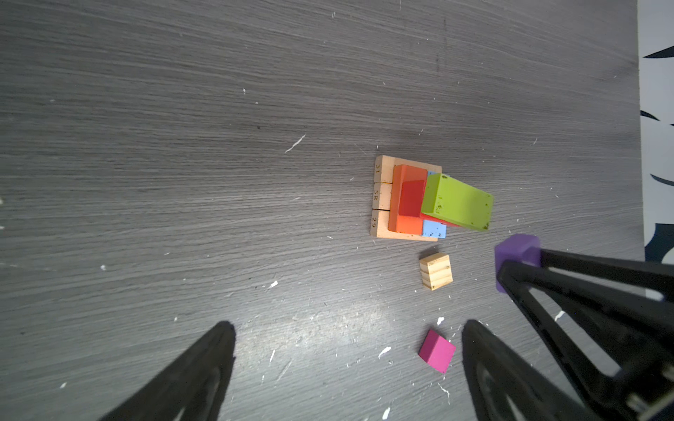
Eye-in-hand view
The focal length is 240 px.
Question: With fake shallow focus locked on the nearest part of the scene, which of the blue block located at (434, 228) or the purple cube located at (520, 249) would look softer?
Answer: The blue block.

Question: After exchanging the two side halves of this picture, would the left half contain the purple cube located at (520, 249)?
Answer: Yes.

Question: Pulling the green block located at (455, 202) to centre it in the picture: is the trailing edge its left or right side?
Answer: Right.

